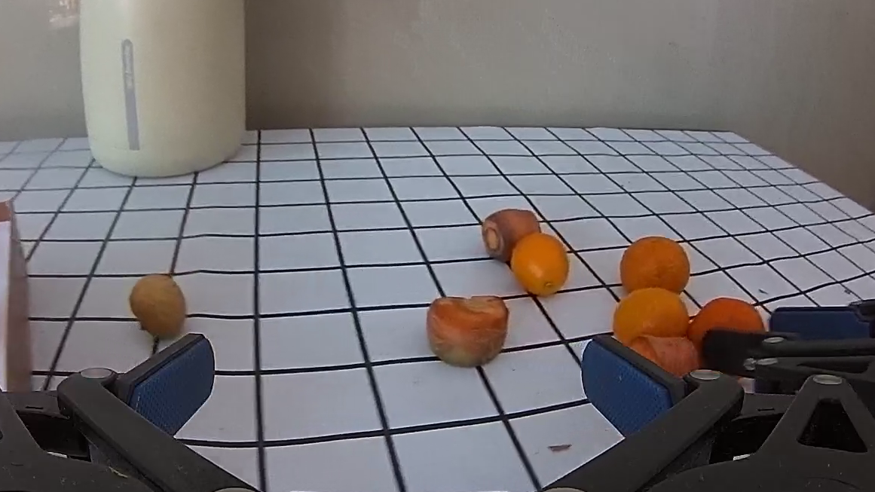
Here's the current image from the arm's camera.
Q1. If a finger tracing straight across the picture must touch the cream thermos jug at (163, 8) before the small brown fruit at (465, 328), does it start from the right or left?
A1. Left

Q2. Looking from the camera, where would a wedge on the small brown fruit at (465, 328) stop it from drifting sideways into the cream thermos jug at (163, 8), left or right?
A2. Left

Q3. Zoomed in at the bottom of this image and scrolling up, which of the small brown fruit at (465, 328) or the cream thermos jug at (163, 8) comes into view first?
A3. The small brown fruit

